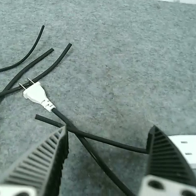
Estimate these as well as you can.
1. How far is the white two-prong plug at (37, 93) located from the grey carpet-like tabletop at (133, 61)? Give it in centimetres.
14.9 cm
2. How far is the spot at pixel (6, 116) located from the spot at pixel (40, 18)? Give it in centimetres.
19.8 cm
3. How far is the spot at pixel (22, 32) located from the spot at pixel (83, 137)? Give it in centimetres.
20.5 cm
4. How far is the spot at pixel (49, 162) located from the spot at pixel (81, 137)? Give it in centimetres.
9.6 cm
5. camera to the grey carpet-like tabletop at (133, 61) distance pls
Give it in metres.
0.280 m
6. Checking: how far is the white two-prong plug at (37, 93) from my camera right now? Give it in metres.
0.211 m
